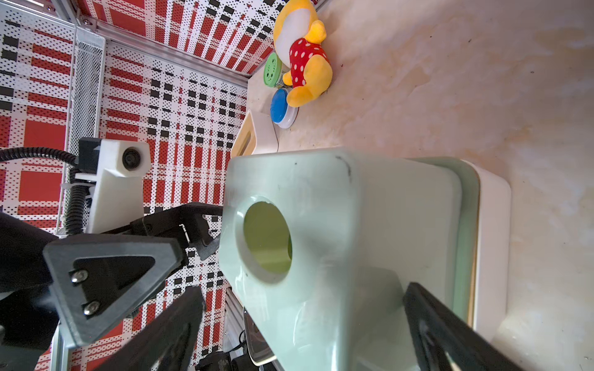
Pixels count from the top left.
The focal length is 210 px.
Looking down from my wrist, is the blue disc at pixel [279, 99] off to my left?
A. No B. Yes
B
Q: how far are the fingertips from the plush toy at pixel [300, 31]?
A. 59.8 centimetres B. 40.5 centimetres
B
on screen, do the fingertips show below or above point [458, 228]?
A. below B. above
A
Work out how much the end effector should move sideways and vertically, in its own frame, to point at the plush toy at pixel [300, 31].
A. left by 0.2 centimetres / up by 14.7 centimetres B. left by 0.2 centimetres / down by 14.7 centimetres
A
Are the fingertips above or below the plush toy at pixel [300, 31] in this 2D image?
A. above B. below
B
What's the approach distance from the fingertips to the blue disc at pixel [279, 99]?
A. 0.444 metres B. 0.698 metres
A
